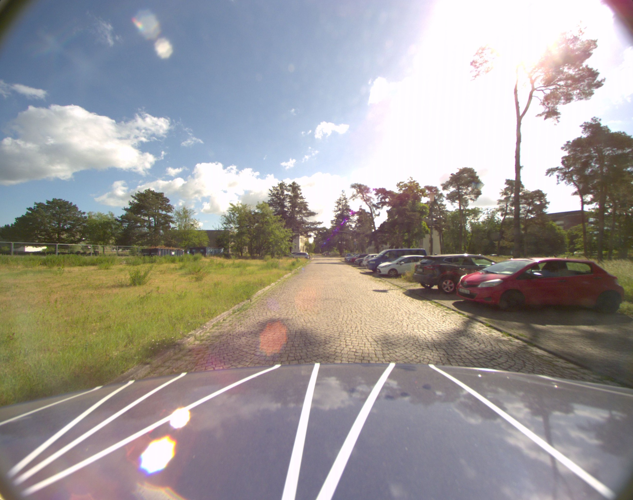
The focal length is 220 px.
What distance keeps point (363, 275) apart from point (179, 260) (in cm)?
1950

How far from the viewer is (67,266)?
1683 centimetres

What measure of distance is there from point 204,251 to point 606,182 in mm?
55086

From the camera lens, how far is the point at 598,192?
3504cm

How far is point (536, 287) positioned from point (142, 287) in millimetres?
13809

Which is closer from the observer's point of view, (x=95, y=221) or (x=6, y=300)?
(x=6, y=300)

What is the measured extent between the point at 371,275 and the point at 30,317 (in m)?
17.4

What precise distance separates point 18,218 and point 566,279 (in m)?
110

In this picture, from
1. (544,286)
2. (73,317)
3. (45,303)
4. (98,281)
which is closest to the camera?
(73,317)

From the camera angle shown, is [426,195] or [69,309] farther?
[426,195]

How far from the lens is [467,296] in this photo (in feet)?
22.5

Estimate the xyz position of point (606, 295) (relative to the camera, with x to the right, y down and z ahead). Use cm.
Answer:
(776, 116, 597)

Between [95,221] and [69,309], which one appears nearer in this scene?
[69,309]

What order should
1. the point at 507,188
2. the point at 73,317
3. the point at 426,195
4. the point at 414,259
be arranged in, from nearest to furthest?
1. the point at 73,317
2. the point at 414,259
3. the point at 426,195
4. the point at 507,188

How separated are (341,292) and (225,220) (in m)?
32.8

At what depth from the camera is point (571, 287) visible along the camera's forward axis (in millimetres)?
6014

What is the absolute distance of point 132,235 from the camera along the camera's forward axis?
5644cm

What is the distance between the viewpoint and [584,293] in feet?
19.6

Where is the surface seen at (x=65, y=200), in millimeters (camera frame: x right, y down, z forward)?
(-76989, -15757, 67903)

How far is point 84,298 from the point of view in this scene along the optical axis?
7519 millimetres

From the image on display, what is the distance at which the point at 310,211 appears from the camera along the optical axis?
64.0 meters

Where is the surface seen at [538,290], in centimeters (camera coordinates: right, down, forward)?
(600, 103, 604)

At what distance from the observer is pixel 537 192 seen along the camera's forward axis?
55.4m
